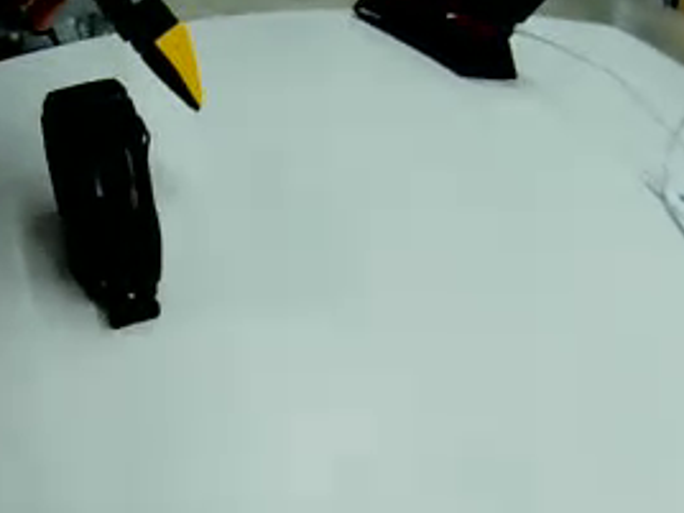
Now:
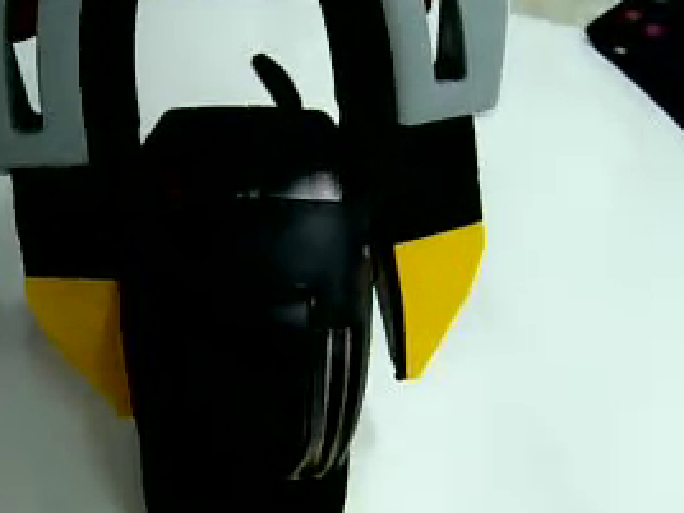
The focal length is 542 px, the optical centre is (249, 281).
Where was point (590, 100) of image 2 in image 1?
[347, 54]
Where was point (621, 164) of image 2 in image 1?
[364, 87]
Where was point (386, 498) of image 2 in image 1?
[199, 264]
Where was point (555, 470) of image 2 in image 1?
[302, 237]
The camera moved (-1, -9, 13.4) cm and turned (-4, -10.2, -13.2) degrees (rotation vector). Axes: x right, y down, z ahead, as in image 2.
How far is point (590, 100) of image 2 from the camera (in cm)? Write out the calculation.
In image 1: (347, 54)
Lens distortion: too large to triangulate
Depth ~ 31.5 cm
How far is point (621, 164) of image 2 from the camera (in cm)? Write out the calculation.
In image 1: (364, 87)
Lens distortion: too large to triangulate
Depth ~ 26.2 cm
